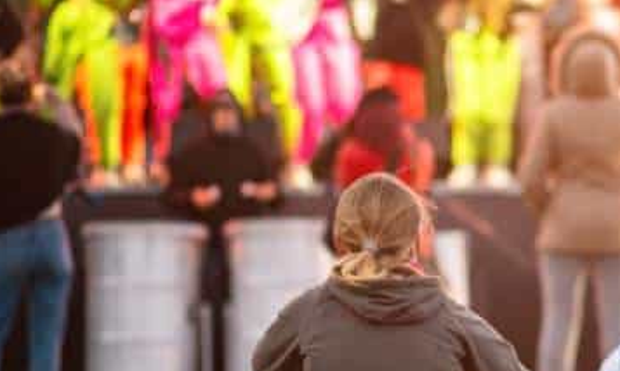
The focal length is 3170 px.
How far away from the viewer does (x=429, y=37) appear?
2141cm

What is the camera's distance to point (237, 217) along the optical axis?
1838cm

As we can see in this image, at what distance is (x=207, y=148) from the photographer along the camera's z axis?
18.3 m

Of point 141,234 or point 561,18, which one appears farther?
point 561,18

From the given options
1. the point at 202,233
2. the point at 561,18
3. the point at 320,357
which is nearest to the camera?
the point at 320,357

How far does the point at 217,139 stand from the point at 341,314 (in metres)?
10.4

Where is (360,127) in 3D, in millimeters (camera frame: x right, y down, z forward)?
(243, -280, 15283)

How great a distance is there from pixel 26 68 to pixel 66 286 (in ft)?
3.61

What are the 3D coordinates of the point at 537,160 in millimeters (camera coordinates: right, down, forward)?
(1122, -124, 15614)

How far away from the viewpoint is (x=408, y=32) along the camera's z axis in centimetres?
2098

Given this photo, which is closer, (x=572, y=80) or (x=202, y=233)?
(x=572, y=80)

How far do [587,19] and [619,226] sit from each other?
558 centimetres

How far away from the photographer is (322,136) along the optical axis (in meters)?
20.2

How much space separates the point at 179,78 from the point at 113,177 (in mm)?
947

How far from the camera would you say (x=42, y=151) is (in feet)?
50.6

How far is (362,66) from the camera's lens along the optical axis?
832 inches

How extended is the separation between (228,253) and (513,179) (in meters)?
2.97

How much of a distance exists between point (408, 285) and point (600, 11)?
43.1ft

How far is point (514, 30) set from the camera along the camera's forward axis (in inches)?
836

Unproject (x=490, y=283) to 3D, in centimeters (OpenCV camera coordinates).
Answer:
(109, 59, 1910)

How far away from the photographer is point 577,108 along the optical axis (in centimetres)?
1548

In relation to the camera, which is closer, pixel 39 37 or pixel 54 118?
pixel 54 118

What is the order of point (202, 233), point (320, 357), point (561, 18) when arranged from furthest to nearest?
point (561, 18), point (202, 233), point (320, 357)
